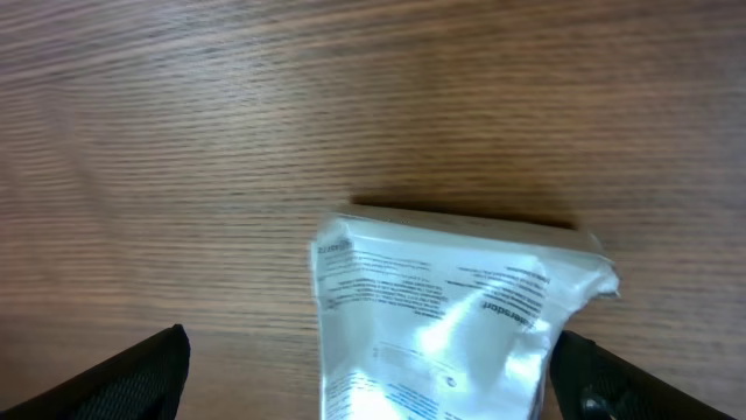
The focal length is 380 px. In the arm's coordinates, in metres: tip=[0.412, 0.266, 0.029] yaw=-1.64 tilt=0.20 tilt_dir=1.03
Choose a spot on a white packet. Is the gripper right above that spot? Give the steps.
White packet: pixel (451, 292)
Going straight down, the gripper lands at: (380, 306)
Error right in the image ≈ 0.019 m
Error up in the image ≈ 0.009 m
Image right, in the arm's axes = (cos(yaw), sin(yaw)) = (cos(-1.64), sin(-1.64)) = (-0.069, -0.998)
Image up, in the arm's axes = (-sin(yaw), cos(yaw)) = (0.998, -0.069)
Move = error right × image right + error up × image up = 0.019 × (-0.069, -0.998) + 0.009 × (0.998, -0.069) = (0.008, -0.020) m
Target = tip + move = (0.412, 0.266) + (0.008, -0.020) = (0.420, 0.246) m
Distance to move = √(0.008² + (-0.020)²) = 0.022 m
Lined up (within 0.02 m)? 0.022 ≥ 0.02, so no
